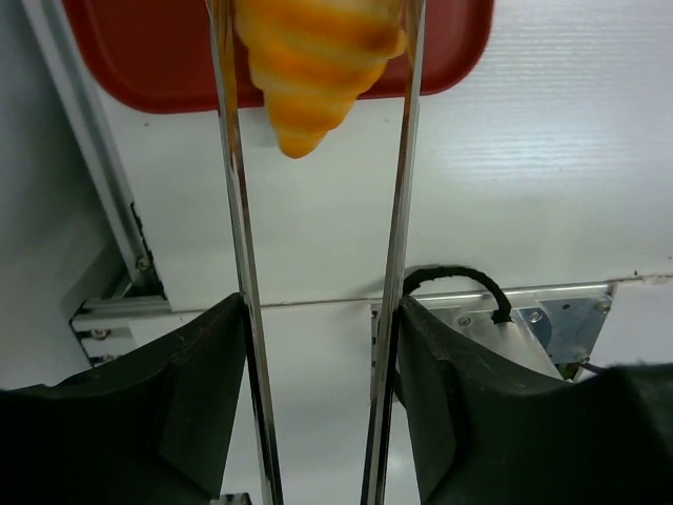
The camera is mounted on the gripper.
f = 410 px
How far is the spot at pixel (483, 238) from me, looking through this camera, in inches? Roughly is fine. Maybe 12 in.
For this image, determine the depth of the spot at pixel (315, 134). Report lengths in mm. The spot at pixel (315, 134) sits about 217 mm away.
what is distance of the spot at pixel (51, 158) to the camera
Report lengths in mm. I'd say 313 mm.
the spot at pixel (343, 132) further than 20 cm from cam Yes.
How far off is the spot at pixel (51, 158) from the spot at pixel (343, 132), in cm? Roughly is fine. Estimated: 23 cm.
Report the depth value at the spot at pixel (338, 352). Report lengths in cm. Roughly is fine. 36 cm.
